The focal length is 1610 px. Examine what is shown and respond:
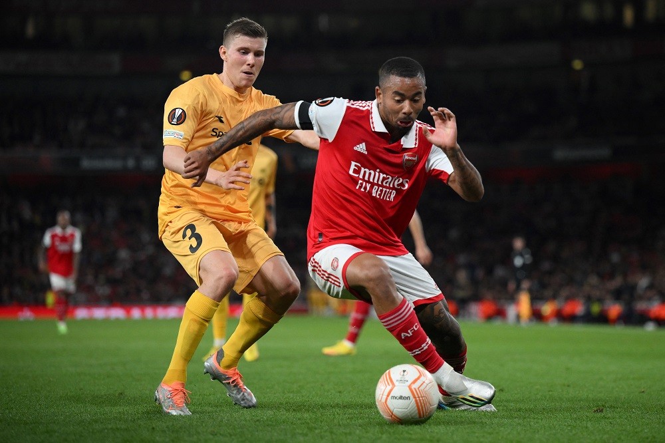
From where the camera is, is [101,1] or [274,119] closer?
[274,119]

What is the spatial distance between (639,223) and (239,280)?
43572mm

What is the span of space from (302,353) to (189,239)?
34.3ft

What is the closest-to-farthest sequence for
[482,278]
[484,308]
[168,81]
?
[484,308]
[482,278]
[168,81]

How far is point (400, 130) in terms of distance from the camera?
1017cm

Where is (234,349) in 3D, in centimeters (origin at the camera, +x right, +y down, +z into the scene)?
(-70, 91, 1141)

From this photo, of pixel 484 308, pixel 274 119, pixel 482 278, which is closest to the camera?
pixel 274 119

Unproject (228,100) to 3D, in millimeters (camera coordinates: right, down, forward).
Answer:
(-739, -857, 11414)

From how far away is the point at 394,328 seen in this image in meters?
9.46

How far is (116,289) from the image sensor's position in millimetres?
54469

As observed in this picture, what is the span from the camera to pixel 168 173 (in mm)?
11258

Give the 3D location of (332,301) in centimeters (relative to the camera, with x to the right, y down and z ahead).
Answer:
(1, 258, 5169)

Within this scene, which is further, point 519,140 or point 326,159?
point 519,140

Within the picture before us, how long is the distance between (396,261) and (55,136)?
49.8 m

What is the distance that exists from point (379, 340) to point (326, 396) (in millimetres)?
14758

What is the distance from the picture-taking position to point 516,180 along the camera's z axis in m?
61.8

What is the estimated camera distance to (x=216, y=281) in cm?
1031

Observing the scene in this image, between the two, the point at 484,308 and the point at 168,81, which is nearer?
the point at 484,308

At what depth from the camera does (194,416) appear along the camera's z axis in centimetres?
973

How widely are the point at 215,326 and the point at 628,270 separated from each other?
30957 mm

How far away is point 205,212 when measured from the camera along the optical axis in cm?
1111

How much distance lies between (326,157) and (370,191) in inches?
17.0

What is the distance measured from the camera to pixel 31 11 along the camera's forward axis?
56.2 m
